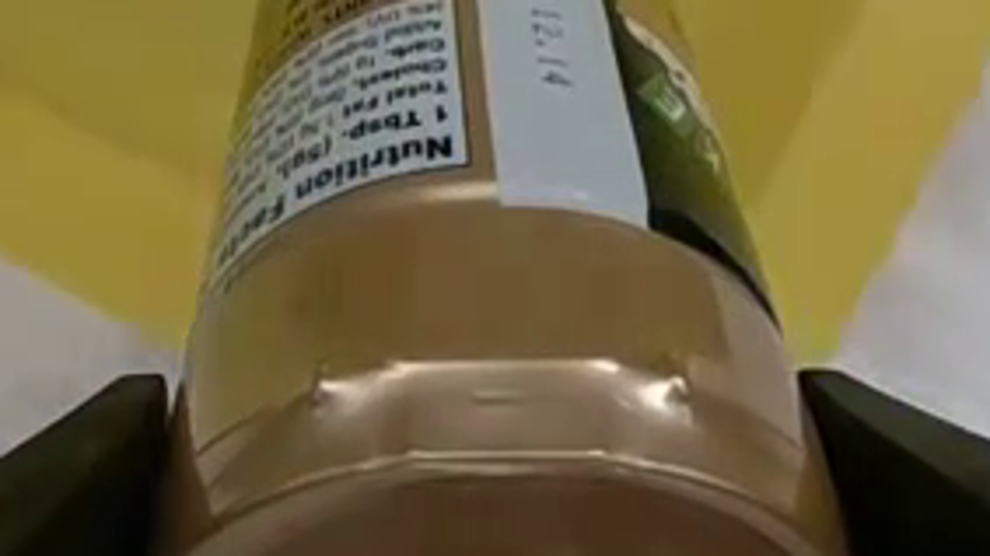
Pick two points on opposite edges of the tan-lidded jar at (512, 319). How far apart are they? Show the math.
Real size ~ 4.9 cm
Opposite edges: (209, 269), (789, 366)
Apparent size = sqrt((789 - 209)**2 + (366 - 269)**2) = 588 px
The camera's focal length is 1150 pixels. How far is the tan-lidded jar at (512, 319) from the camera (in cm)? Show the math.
Distance from the camera = focal length * real size / apparent size = 1150 * 4.9 / 588 = 9.6 cm
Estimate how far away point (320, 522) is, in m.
0.081
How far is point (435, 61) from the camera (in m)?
0.105
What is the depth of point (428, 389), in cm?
8.0
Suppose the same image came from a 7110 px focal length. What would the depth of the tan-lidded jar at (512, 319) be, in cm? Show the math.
Distance from the camera = focal length * real size / apparent size = 7110 * 4.9 / 588 = 59.2 cm
